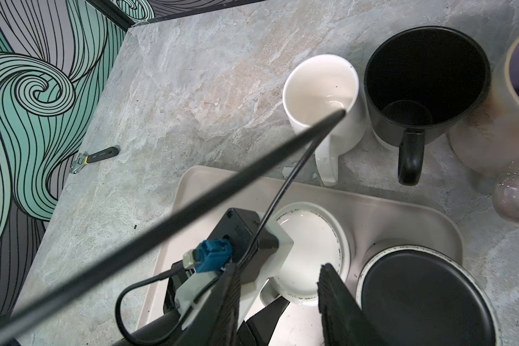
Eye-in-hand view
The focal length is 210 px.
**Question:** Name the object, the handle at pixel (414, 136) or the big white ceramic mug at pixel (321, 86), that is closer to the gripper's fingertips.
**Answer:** the handle

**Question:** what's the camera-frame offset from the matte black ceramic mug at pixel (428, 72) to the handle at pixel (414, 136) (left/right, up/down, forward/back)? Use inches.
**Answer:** 1.7 in to the left, 2.5 in down, 1.7 in back

